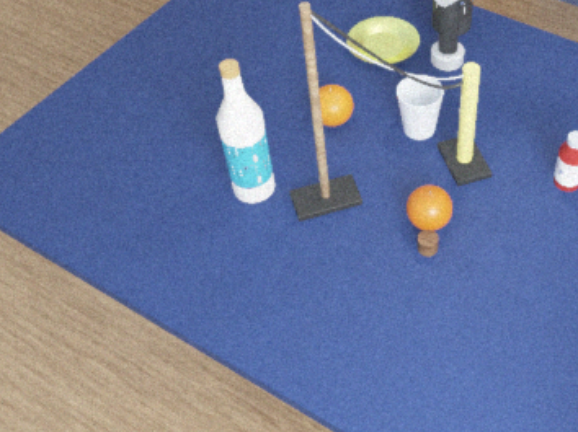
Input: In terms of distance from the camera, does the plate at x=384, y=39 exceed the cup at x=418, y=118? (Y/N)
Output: Y
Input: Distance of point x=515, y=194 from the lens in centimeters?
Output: about 146 cm
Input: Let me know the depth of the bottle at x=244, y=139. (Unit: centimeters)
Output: about 138 cm
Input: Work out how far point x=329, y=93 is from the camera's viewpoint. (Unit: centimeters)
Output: about 156 cm
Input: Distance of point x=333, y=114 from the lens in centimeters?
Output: about 156 cm
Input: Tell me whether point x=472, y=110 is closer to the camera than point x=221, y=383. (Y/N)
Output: Y
